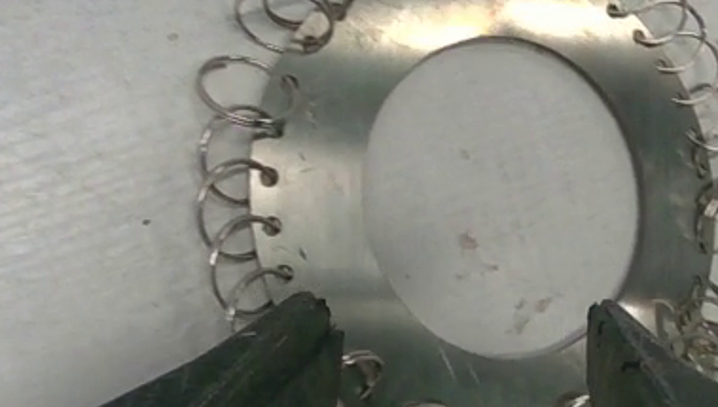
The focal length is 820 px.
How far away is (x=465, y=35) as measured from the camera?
22.0 cm

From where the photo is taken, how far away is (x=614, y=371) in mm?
107

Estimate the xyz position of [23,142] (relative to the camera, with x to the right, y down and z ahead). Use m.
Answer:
(-0.069, -0.012, 0.183)

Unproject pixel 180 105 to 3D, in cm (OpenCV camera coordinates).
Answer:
(-3.9, -2.2, 19.4)

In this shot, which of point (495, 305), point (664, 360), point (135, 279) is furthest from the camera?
point (495, 305)

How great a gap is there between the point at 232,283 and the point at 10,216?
0.047 m

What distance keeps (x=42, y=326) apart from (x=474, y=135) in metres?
0.112

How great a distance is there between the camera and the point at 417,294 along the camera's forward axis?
0.207 metres

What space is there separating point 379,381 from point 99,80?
0.307 ft

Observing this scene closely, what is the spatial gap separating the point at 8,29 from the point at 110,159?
34 millimetres

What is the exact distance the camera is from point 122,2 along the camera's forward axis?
193 millimetres

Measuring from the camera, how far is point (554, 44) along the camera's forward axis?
0.229 meters

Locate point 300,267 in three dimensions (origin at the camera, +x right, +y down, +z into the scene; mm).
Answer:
(-13, 15, 198)

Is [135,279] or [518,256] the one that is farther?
[518,256]

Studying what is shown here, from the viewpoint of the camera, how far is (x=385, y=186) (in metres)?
0.208

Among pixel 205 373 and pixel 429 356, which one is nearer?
pixel 205 373

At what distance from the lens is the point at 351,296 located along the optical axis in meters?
0.201

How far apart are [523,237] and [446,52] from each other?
0.054m

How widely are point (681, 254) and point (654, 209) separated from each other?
0.64 inches

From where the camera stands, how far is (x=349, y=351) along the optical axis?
19.9cm

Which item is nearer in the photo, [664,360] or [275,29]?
[664,360]

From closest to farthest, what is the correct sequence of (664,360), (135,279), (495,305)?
(664,360) → (135,279) → (495,305)

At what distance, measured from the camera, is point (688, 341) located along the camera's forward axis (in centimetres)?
23.2
